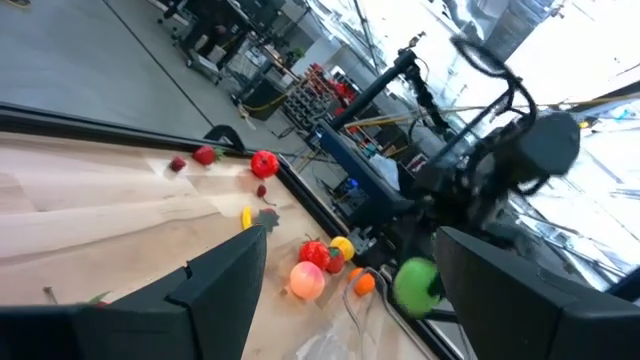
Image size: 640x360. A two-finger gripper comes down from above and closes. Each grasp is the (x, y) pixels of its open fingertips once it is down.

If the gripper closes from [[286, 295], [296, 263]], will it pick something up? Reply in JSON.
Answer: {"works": true}

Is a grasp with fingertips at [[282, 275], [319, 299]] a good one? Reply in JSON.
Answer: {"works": true}

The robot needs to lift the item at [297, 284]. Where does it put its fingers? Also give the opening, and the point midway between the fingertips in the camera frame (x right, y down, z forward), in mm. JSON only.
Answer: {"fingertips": [[283, 270], [319, 300]], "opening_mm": 68, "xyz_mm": [-30, 146, 462]}

